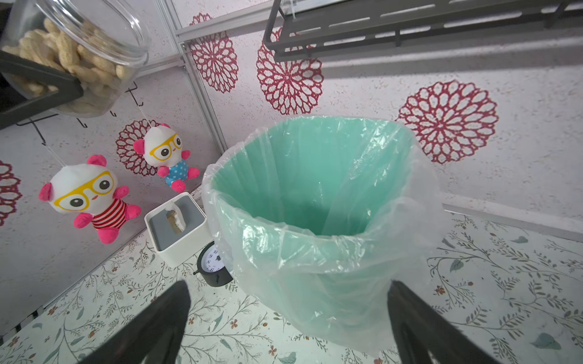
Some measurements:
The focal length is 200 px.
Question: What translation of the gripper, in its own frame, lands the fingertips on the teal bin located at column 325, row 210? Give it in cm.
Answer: right: 6.5 centimeters, then down: 13.5 centimeters, then forward: 25.8 centimeters

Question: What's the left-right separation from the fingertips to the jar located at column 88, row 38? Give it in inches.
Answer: left: 6.8 inches

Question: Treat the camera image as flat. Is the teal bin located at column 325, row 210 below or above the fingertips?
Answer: above

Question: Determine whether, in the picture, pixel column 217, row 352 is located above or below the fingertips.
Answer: below

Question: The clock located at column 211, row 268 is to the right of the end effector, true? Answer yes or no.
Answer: no

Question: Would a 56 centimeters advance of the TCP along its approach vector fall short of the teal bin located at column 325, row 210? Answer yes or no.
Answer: no

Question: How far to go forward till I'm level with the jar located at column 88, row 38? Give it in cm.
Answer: roughly 14.0 centimeters

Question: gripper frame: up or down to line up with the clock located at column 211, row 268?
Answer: down

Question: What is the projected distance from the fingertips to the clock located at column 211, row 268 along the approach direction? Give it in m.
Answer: roughly 0.241 meters

